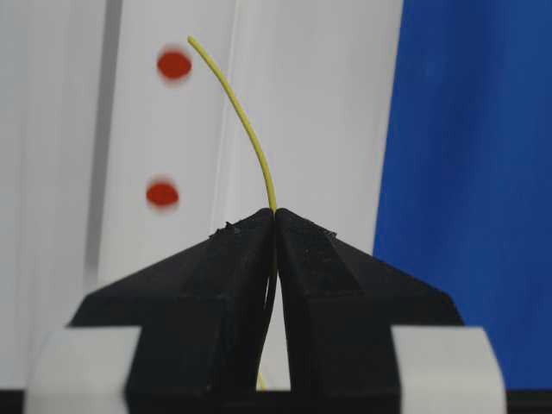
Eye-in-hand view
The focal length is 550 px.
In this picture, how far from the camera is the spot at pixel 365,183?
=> 0.29 m.
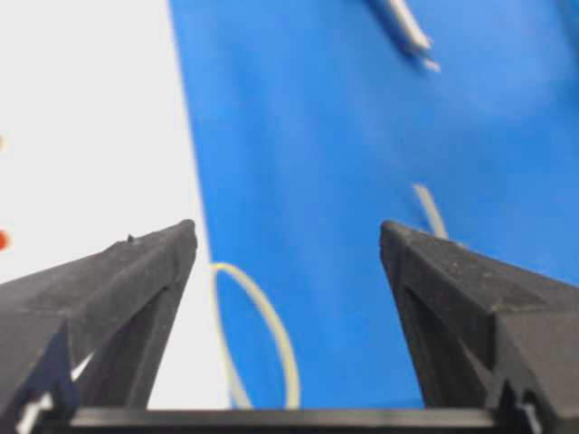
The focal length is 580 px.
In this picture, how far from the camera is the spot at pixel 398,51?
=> 0.39 m.
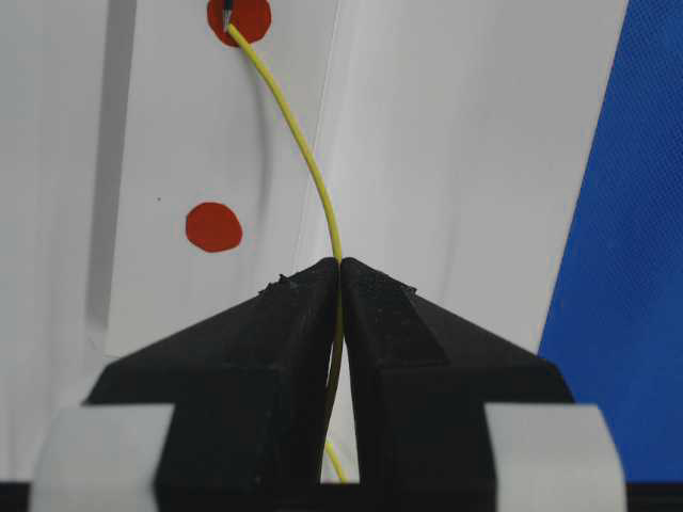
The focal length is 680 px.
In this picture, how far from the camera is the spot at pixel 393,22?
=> 0.20 m.
